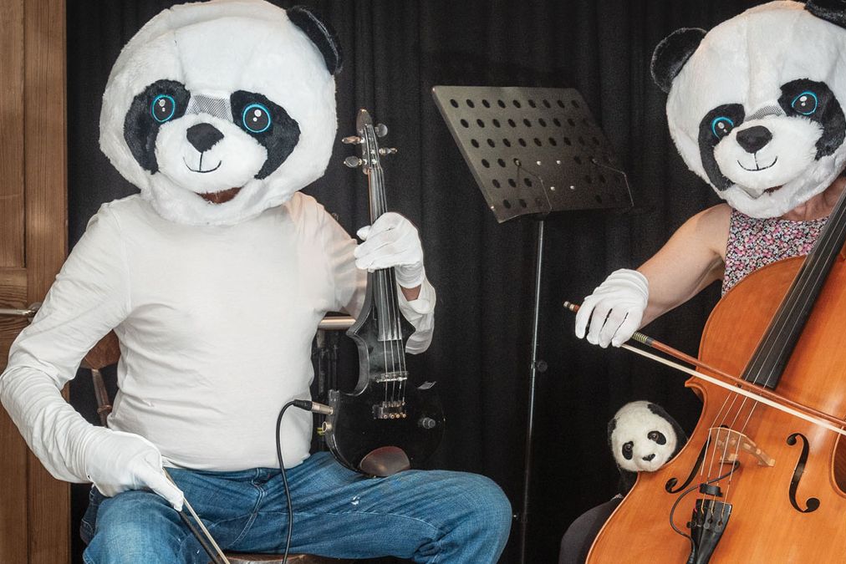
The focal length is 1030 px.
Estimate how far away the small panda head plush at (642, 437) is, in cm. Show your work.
Edge pixels: (608, 437), (685, 437)
True span ≈ 14.3 cm
Apparent span = 685 - 608 = 77 px
Depth = focal length · true span / apparent span = 1030 · 14.3 / 77 = 191.3 cm
